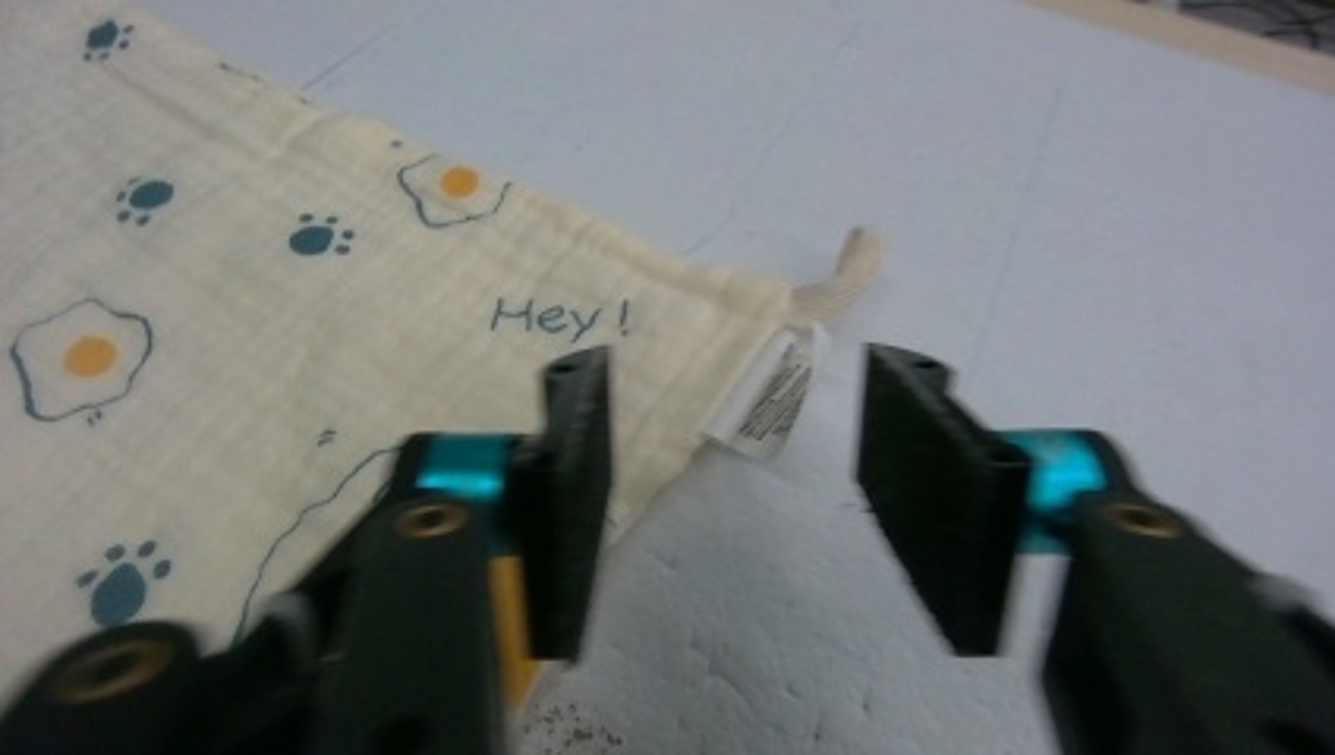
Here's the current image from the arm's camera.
How far from the camera would you say the cloth located at 294,290 is, in mm?
162 mm
open gripper how much for the small white tag located at 754,419, in mm?
13 mm
How far does the camera sit from the small white tag located at 754,419, in mm?
150 mm
I'd like to know the distance between the small white tag located at 754,419 and the cloth located at 294,290. (in mm)
113 mm
